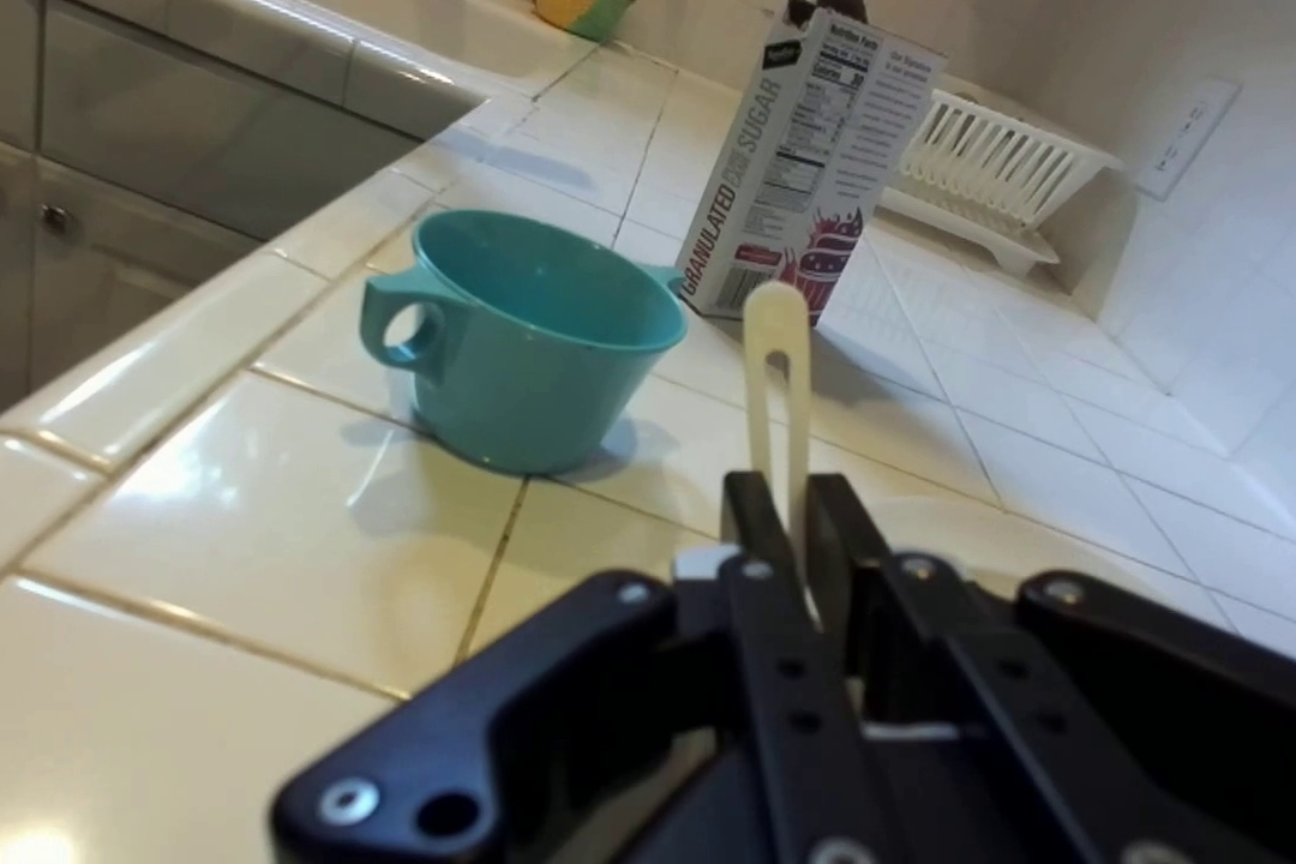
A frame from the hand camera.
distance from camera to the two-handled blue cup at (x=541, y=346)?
roughly 0.260 metres
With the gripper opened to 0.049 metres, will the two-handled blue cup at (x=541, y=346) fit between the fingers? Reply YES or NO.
NO
